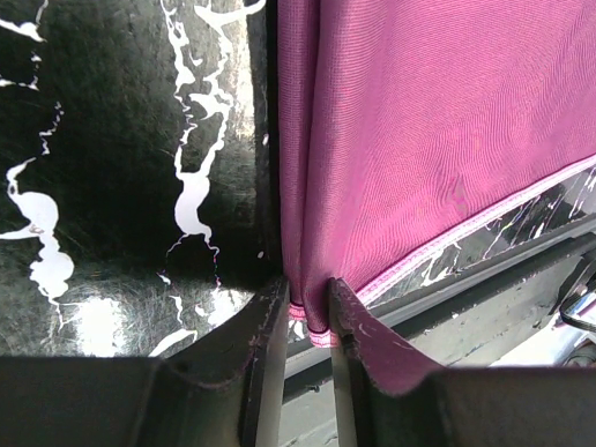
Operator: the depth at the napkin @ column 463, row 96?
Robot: 148 millimeters
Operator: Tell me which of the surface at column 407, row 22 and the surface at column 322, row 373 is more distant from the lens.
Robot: the surface at column 322, row 373
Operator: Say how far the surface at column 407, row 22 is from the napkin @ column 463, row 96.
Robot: 44 millimeters
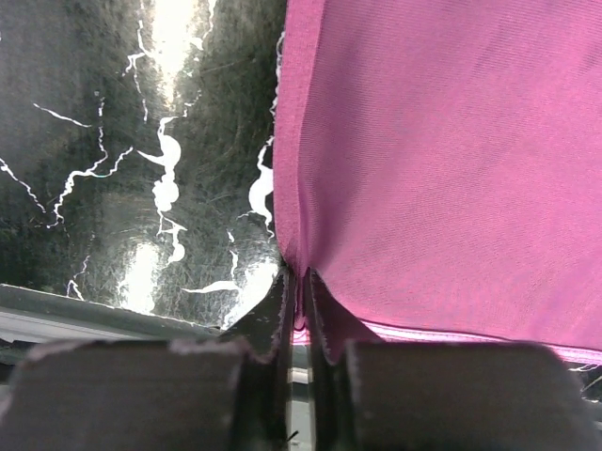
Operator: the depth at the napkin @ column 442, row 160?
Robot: 123 millimeters
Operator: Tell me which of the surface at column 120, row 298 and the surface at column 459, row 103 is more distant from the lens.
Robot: the surface at column 120, row 298
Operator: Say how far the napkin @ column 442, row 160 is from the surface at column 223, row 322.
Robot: 114 millimeters
